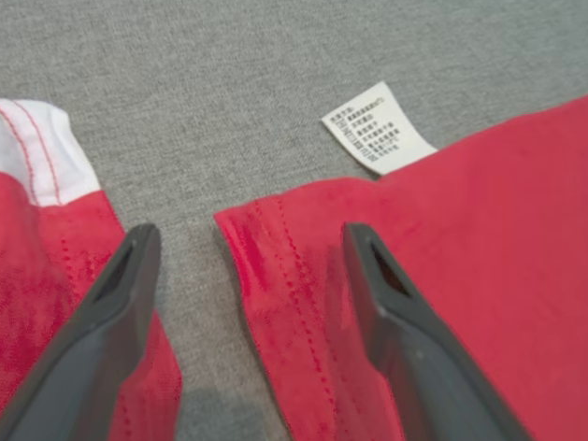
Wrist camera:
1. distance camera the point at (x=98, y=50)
about 0.147m
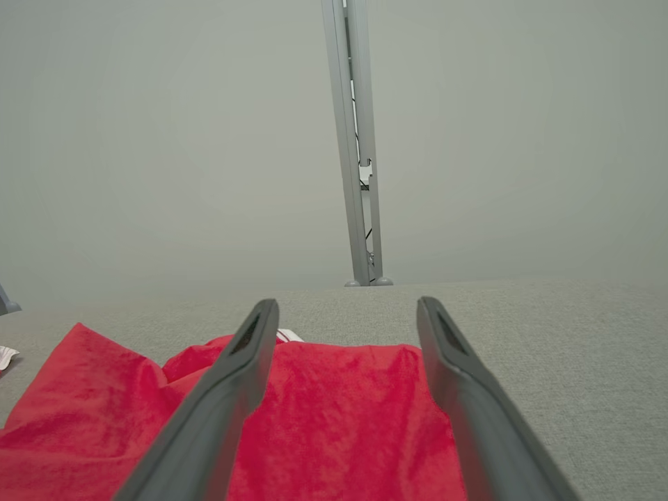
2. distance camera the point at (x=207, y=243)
about 0.772m
